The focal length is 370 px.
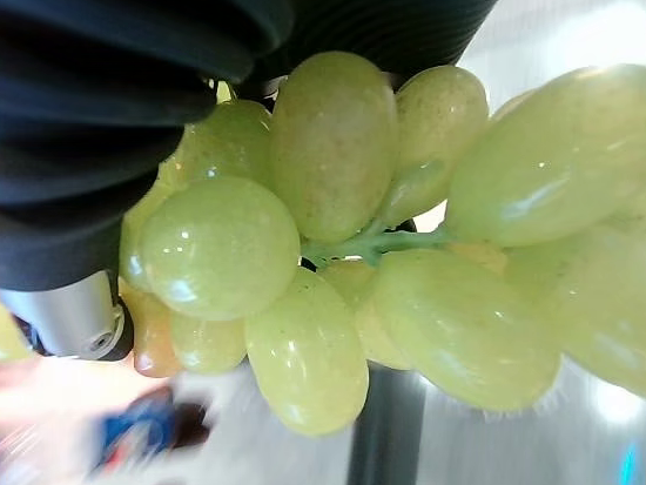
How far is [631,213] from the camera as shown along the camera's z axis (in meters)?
0.080

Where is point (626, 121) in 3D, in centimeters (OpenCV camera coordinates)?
(4.9, -1.9, 6.7)

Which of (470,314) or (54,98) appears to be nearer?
(54,98)

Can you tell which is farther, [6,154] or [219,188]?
[219,188]

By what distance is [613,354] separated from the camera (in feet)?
0.248

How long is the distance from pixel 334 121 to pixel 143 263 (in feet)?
0.159

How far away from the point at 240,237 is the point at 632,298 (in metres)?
0.074

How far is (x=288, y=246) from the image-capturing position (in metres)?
0.079

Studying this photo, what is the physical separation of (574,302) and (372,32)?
0.067 metres

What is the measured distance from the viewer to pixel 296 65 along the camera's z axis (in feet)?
0.272

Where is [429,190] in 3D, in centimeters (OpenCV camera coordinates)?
(2.5, -1.2, 9.4)

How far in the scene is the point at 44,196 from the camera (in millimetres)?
49

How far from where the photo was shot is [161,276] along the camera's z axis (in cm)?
7.0

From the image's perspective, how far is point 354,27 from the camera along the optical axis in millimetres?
76

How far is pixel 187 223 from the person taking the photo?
70 millimetres

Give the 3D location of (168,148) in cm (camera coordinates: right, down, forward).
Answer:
(-2.5, -1.5, 6.0)

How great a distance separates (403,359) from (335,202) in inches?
1.68

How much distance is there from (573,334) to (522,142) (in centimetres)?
4.0

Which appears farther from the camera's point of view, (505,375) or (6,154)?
(505,375)

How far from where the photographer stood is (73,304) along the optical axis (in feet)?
0.251

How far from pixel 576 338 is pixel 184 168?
0.306 feet
